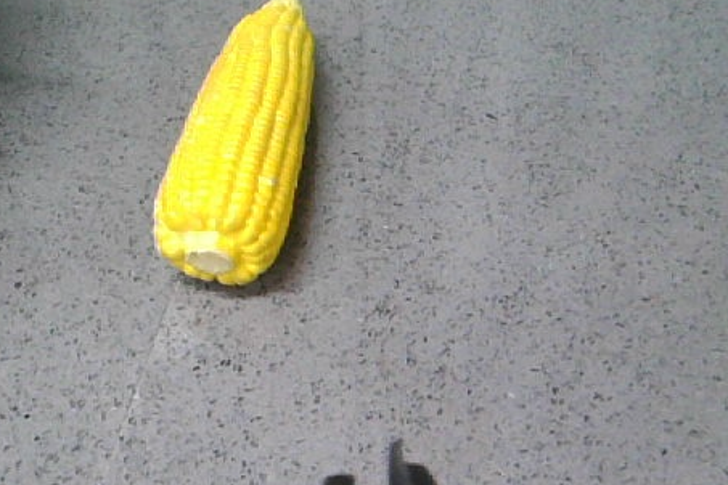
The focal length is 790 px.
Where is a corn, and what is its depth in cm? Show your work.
Pixel: (224, 206)
Edge pixels: (186, 120), (302, 153)
Apparent span = sqrt((302 - 186)^2 + (153 - 120)^2) = 121 px
Physical span ≈ 4.8 cm
Depth = focal length * physical span / apparent span = 790 * 4.8 / 121 = 31.3 cm
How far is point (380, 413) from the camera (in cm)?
28.6
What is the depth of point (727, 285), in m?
0.33
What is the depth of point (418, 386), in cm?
29.3
